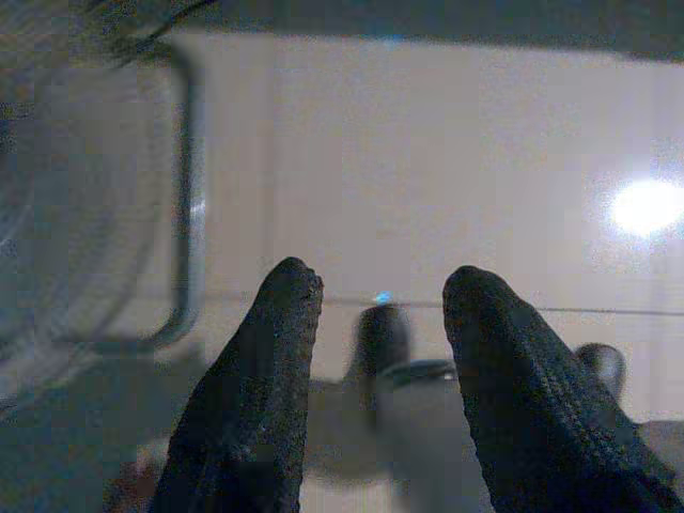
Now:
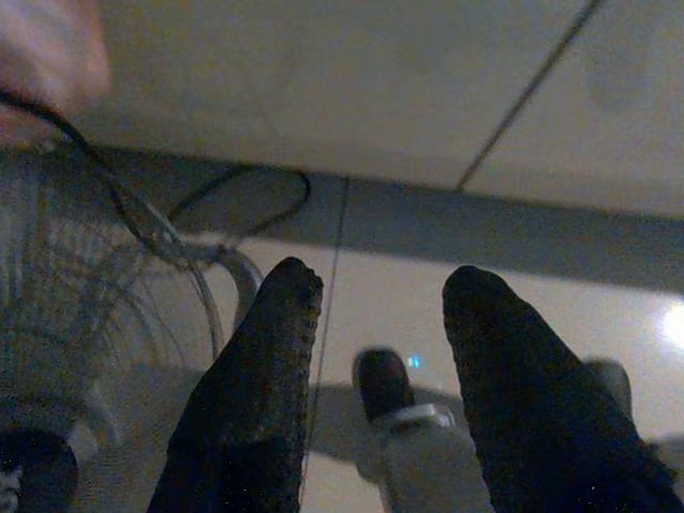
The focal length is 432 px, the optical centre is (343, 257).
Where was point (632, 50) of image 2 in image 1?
out of view
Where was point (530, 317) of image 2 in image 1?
on the gripper
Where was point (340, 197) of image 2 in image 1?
out of view
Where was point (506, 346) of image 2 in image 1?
on the gripper
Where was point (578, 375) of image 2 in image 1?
on the gripper
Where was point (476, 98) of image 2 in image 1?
out of view
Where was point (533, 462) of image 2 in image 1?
on the gripper
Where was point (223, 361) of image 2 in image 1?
on the gripper
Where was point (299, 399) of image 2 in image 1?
on the gripper
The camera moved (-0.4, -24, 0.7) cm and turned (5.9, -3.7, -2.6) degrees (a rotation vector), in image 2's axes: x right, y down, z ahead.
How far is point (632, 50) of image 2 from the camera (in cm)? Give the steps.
In image 1: out of view, so can't triangulate
Estimated depth ~ 28.0 cm
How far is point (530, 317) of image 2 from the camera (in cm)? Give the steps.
In image 1: it moves with the camera, so can't triangulate
Estimated depth ~ 7.6 cm
